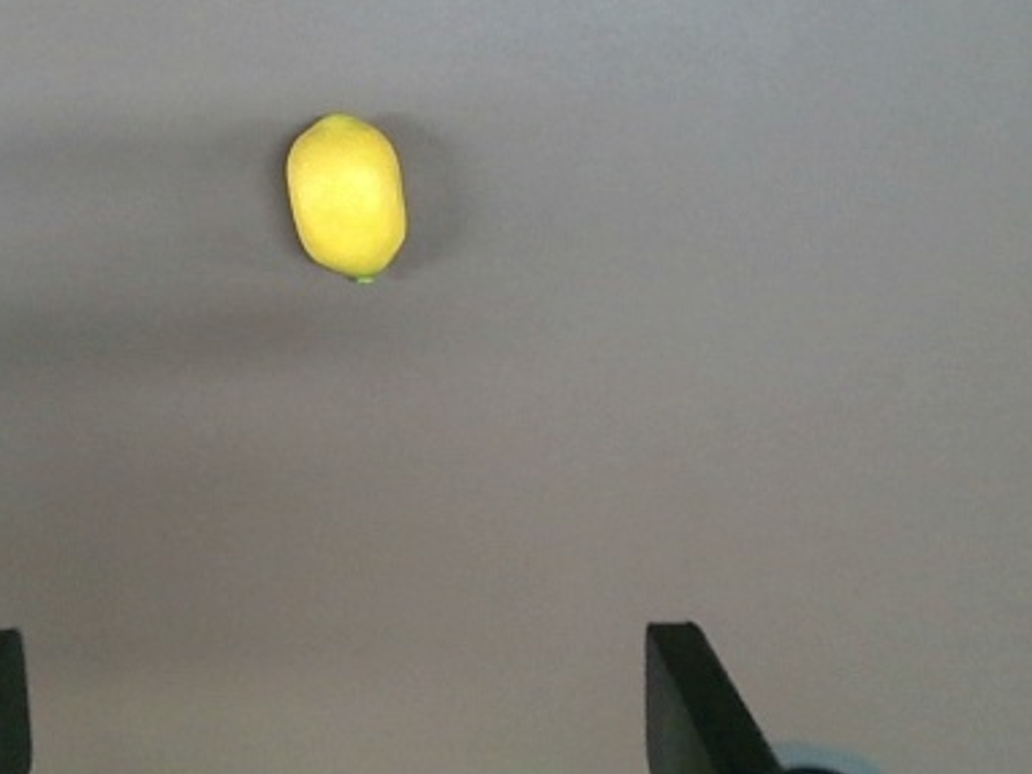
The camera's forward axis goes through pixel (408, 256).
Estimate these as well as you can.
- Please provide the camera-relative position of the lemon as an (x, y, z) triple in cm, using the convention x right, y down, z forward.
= [-3.3, -4.2, 52.8]
